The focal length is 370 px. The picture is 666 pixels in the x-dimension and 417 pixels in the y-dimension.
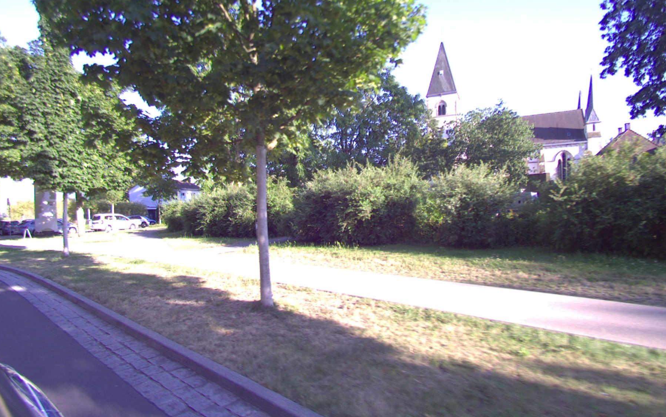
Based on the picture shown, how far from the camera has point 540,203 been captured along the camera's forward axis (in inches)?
324

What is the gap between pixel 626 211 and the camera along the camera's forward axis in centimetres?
721

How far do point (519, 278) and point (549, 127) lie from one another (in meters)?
83.1

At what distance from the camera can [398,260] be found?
9.20m

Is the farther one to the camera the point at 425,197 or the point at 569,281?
the point at 425,197

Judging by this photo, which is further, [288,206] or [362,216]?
[288,206]

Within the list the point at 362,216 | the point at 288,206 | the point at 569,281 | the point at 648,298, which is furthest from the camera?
the point at 288,206

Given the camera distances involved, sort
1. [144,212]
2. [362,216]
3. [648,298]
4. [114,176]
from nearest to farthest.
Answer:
[648,298] → [362,216] → [114,176] → [144,212]

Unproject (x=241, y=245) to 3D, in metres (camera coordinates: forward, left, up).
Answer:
(15.43, 3.88, -1.50)

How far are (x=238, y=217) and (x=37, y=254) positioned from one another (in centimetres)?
836

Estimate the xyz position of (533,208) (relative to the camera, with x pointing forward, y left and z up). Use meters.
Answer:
(9.86, -5.32, 0.00)

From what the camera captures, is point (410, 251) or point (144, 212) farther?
point (144, 212)

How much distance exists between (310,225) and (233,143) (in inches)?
294

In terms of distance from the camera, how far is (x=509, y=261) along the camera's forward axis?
26.2 ft

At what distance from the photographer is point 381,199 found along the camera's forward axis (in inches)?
433

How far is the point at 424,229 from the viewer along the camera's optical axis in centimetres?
1137

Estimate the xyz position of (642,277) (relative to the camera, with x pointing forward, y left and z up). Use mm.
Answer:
(6160, -5107, -1104)

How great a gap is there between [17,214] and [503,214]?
2055 inches

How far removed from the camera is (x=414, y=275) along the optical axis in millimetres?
7742

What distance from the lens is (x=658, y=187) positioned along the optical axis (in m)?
7.13

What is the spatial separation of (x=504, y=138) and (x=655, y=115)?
42.2ft

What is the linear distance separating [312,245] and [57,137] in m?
8.96

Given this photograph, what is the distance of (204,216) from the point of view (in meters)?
18.8
